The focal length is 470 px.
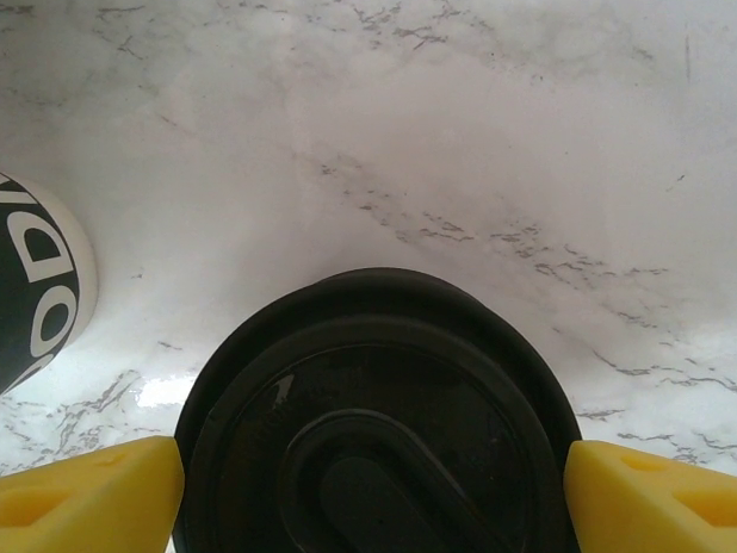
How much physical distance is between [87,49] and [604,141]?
0.481ft

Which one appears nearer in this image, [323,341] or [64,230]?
[323,341]

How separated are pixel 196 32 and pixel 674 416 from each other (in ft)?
0.584

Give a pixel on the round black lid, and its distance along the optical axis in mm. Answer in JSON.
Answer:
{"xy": [371, 433], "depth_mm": 86}

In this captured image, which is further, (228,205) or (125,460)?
(228,205)

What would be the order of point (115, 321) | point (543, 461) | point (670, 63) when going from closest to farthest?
point (543, 461) → point (670, 63) → point (115, 321)

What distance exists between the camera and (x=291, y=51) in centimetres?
12.9

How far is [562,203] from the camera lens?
131mm

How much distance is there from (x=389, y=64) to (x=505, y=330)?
0.258 feet

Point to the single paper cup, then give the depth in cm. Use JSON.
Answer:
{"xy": [25, 290], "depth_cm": 11.3}

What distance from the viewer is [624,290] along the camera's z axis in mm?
134

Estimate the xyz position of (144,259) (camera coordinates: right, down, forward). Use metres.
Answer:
(-0.068, -0.005, 0.144)

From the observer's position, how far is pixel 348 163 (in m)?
0.134

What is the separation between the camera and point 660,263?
13.2cm

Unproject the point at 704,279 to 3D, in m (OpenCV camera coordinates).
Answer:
(0.095, 0.001, 0.131)

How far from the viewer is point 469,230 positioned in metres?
0.135

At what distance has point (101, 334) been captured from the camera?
150 mm

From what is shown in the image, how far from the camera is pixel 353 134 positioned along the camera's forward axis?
13.2 centimetres

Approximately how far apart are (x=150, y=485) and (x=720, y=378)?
0.152 metres
